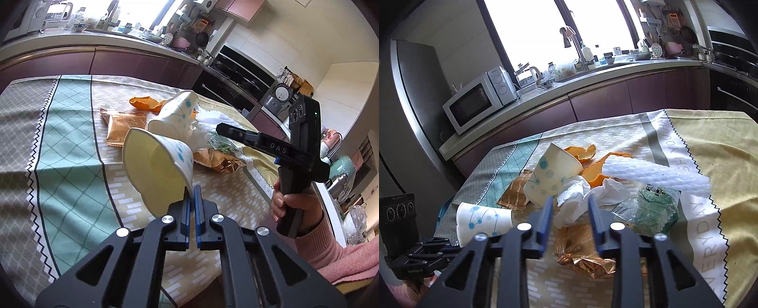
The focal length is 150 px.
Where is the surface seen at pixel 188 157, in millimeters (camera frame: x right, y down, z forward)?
(-3, 4, 128)

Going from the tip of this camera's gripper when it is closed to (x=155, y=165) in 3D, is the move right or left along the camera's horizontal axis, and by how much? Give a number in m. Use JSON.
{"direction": "left", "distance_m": 0.034}

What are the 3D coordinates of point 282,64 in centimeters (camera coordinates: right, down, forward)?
(134.8, -129.1, 155.3)

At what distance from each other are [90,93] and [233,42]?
2.25 meters

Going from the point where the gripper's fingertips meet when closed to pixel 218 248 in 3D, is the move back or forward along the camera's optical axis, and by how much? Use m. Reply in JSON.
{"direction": "back", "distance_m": 0.065}

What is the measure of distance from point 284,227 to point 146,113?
31.6 cm

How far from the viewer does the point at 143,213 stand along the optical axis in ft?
0.45

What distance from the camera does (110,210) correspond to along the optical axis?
12.1 cm

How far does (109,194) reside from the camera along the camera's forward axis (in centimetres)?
13.2

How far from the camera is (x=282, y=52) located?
4.792ft

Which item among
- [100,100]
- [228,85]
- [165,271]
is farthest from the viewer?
[228,85]

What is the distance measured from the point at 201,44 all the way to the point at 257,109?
128.7 centimetres

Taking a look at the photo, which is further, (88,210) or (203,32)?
(203,32)

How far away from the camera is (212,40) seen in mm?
1696

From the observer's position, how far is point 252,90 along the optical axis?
1623mm

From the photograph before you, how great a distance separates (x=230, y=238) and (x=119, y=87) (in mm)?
362

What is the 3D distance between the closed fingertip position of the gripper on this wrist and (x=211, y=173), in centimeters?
11.9

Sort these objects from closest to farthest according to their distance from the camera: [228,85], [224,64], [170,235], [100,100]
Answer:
1. [170,235]
2. [100,100]
3. [228,85]
4. [224,64]

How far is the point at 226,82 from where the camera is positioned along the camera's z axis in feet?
5.04

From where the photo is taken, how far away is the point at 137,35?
3.192 ft

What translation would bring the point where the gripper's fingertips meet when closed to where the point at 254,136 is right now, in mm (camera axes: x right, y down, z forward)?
(76, -54, 35)

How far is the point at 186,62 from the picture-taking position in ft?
4.17

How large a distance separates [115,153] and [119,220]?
0.291ft

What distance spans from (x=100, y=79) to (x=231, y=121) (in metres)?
0.32

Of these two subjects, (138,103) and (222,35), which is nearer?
(138,103)

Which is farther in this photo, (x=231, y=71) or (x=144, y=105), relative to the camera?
(x=231, y=71)

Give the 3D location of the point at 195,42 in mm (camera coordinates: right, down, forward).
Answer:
(64, -1609, 1693)
